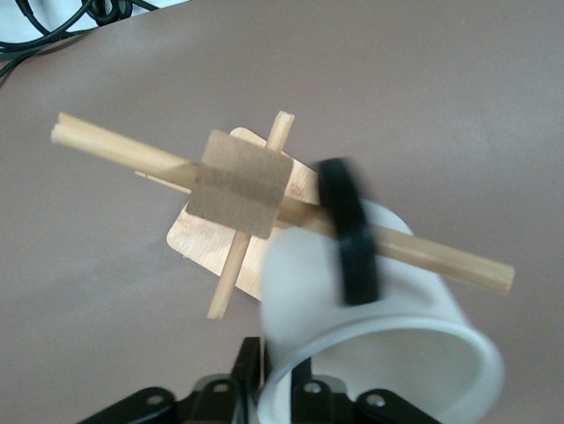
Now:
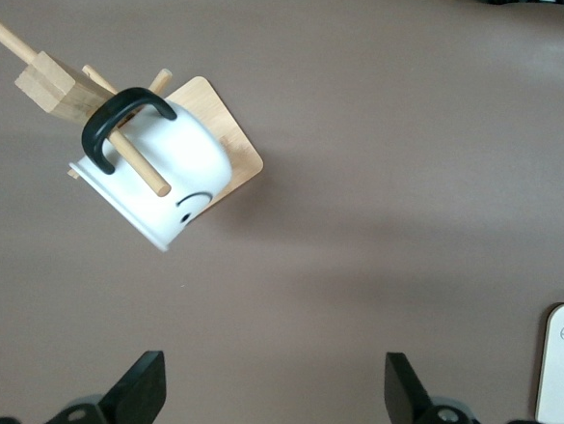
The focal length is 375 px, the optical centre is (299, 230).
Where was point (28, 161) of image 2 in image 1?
[76, 310]
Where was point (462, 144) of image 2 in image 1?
[548, 79]
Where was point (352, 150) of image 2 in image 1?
[435, 137]
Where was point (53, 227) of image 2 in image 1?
[136, 374]
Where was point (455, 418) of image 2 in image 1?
on the gripper
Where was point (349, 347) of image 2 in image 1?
[526, 357]
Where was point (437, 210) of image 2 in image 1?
[553, 162]
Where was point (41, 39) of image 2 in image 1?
[37, 162]
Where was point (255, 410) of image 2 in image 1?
out of view
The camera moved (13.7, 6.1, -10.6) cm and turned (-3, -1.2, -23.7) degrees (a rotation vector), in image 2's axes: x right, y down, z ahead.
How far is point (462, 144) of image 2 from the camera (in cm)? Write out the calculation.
In image 1: (548, 79)
Lens distortion: small
Corrected for the turn = (548, 79) rotated by (3, 1.2, 23.7) degrees = (609, 173)
Shift in x = 609 - 462 = 147 px
Pixels from centre = 609 - 299 = 310 px
Depth = (focal length * move right - pixels from centre * move ahead) / shift = (375 * 13.7 - 310 * (-10.6)) / 147 = (5137.5 - (-3286)) / 147 = 8423.5 / 147 = 57.3 cm
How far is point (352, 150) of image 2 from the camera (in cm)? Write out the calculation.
In image 1: (435, 137)
Lens distortion: small
Corrected for the turn = (435, 137) rotated by (3, 1.2, 23.7) degrees = (476, 181)
Shift in x = 476 - 352 = 124 px
Pixels from centre = 476 - 299 = 177 px
Depth = (focal length * move right - pixels from centre * move ahead) / shift = (375 * 13.7 - 177 * (-10.6)) / 124 = (5137.5 - (-1876.2)) / 124 = 7013.7 / 124 = 56.6 cm
